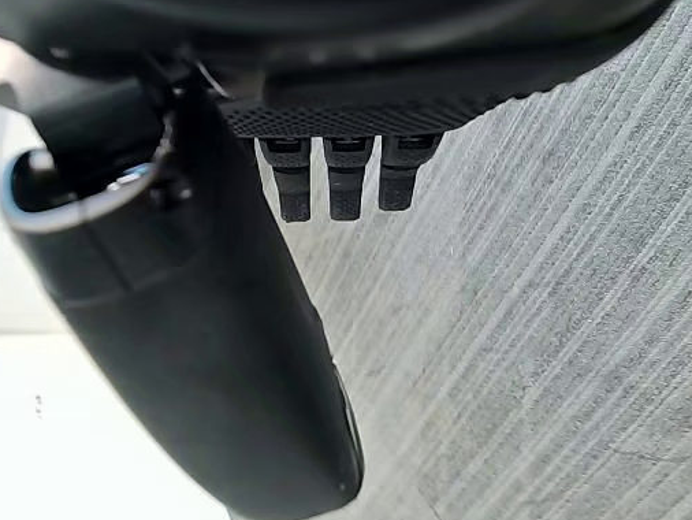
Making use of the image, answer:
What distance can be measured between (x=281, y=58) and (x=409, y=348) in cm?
77.2

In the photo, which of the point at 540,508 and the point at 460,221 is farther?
the point at 460,221

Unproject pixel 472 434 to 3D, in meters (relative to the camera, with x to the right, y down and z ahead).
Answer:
(0.199, 0.278, 0.680)

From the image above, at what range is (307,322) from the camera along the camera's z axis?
0.208ft

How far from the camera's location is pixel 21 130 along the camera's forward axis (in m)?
1.068

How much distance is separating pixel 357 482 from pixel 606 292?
0.597m

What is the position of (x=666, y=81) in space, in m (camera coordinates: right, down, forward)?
(0.408, -0.228, 0.547)

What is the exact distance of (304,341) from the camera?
6.1cm

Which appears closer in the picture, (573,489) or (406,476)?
(573,489)

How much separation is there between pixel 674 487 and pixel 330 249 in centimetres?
70.3

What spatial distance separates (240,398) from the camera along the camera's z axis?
2.21 inches

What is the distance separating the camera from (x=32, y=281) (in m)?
1.289

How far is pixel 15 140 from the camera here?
42.19 inches

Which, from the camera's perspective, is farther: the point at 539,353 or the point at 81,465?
the point at 81,465

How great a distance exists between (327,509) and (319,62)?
0.242ft

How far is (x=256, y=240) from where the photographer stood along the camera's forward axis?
5.2 cm

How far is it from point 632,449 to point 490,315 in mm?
238

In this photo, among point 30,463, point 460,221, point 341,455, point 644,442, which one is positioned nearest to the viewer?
point 341,455

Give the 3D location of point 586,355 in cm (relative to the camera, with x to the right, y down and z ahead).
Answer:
(32.0, 12.7, 58.0)

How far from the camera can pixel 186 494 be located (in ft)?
3.818

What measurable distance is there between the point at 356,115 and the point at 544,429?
65.2cm

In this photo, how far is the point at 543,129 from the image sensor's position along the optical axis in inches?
25.71

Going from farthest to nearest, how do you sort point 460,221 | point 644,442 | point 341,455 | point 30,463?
point 30,463
point 460,221
point 644,442
point 341,455
